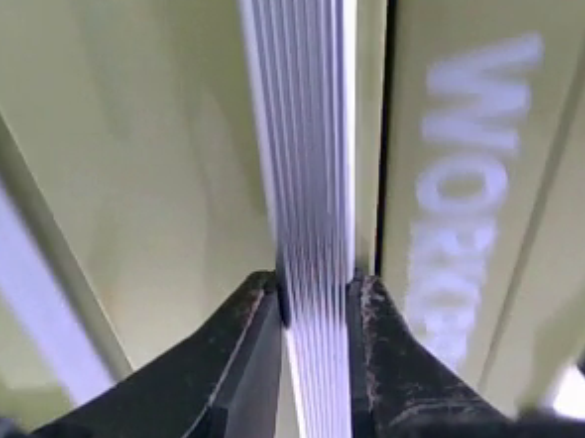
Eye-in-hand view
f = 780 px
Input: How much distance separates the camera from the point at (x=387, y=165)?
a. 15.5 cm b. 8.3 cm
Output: a. 15.5 cm
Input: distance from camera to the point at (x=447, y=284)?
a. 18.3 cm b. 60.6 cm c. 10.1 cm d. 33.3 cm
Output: a. 18.3 cm
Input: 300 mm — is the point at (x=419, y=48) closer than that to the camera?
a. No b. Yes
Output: b. Yes
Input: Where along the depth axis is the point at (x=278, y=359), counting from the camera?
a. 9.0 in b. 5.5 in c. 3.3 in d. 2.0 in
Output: b. 5.5 in
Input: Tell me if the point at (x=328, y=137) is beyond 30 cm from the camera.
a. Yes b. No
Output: b. No
